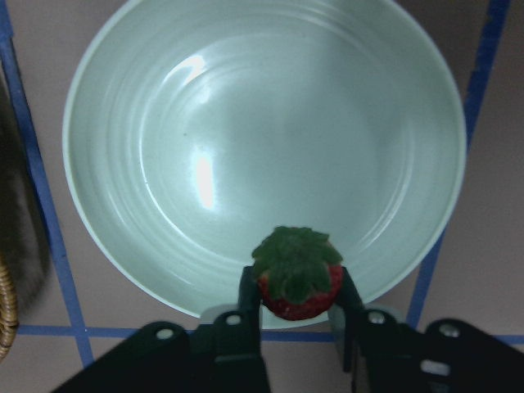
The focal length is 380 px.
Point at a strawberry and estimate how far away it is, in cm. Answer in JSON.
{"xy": [297, 269], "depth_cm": 13.1}
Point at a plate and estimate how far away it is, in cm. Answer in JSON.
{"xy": [226, 120], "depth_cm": 19.8}
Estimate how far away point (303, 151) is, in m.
0.207
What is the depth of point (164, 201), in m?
0.218
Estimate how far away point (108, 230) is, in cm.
21.1
